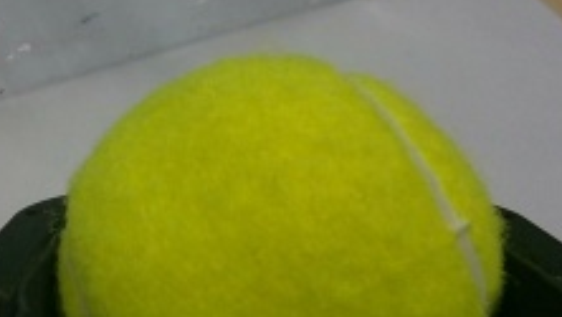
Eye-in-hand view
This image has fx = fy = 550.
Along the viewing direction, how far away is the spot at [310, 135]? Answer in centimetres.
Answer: 7 centimeters.
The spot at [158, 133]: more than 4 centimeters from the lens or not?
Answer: Yes.
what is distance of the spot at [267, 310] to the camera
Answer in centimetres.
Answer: 6 centimeters.
